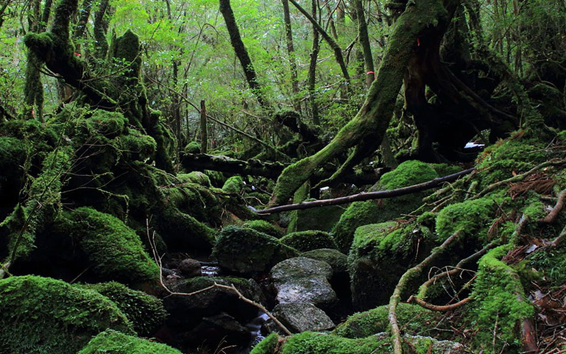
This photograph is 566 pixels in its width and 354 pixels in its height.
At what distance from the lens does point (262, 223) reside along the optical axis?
305 inches

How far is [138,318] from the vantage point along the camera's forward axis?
3.97 metres

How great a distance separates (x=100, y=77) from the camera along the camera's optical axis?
659 cm

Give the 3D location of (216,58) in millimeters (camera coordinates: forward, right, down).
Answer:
(19855, -3183, -5668)

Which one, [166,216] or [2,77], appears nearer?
[166,216]

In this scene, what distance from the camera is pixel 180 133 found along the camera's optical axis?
14.7m

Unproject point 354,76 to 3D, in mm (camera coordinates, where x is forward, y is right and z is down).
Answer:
(13990, 2386, -3352)

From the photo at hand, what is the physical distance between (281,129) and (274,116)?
1.31 m

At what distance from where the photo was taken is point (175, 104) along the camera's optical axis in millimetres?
16084

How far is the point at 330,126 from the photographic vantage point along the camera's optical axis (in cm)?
1353

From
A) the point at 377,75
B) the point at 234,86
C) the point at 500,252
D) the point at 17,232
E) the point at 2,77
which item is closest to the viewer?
the point at 500,252

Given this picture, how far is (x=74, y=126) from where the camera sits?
513 centimetres

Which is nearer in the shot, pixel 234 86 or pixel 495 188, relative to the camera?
pixel 495 188

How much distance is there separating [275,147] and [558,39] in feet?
23.4

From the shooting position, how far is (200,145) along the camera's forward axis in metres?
15.3

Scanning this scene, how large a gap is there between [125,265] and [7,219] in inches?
50.8

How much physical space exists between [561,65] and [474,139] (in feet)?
7.04

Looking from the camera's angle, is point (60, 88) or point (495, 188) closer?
point (495, 188)

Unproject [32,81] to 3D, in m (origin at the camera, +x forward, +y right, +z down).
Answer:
(7.50, -4.57, -1.74)

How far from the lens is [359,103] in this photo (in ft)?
37.7

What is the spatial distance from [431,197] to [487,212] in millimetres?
1305

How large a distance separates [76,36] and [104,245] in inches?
309

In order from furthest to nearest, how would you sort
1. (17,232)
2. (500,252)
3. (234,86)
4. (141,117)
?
(234,86) > (141,117) > (17,232) > (500,252)
